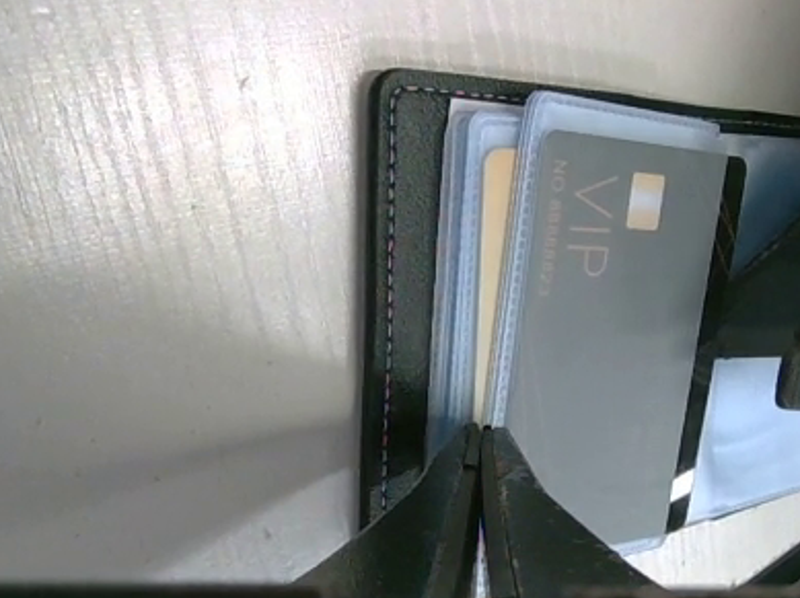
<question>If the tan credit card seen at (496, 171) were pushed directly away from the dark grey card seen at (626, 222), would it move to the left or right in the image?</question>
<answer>left</answer>
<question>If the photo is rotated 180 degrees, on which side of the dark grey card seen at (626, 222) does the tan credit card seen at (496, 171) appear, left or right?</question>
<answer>right</answer>
